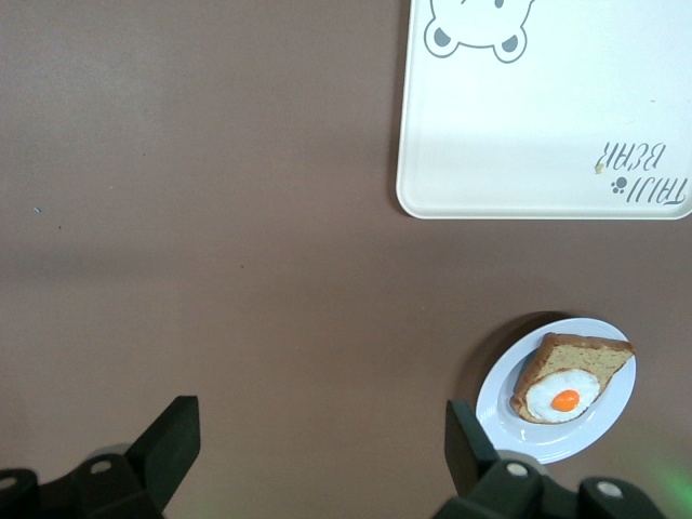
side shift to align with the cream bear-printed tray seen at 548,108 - 216 millimetres to the right
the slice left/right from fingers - 258 millimetres to the right
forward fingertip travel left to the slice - 315 millimetres
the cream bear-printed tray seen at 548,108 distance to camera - 430 millimetres
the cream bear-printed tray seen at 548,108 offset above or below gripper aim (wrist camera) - 199 millimetres up
